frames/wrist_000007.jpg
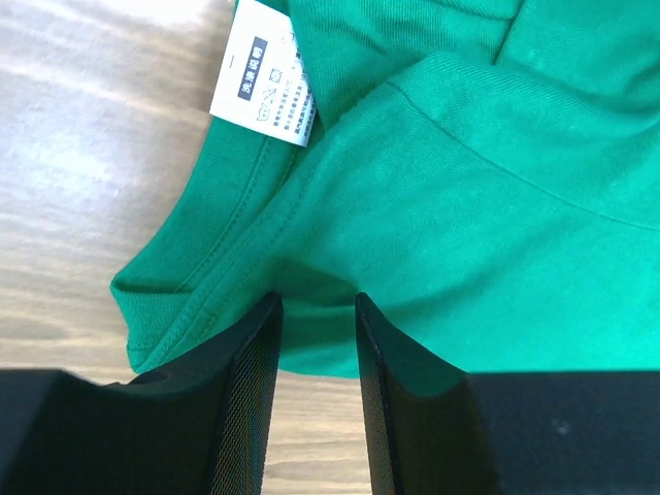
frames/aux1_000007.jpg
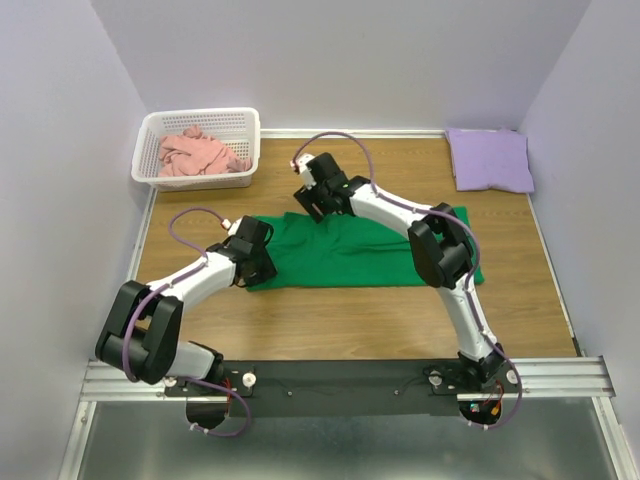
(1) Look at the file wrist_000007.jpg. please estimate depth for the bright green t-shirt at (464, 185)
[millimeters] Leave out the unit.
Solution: 141
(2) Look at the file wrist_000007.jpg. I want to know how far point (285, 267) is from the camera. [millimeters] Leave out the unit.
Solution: 134
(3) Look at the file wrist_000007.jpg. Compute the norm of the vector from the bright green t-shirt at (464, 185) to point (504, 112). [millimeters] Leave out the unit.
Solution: 26
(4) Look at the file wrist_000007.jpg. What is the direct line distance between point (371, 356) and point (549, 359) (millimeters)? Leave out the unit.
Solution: 143
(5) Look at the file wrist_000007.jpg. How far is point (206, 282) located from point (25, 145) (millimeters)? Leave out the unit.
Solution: 62
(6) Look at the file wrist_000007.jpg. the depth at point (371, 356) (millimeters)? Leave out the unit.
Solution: 100
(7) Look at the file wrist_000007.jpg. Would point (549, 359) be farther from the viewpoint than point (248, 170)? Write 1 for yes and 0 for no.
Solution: 1
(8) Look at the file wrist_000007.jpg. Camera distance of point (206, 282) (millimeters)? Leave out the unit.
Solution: 130
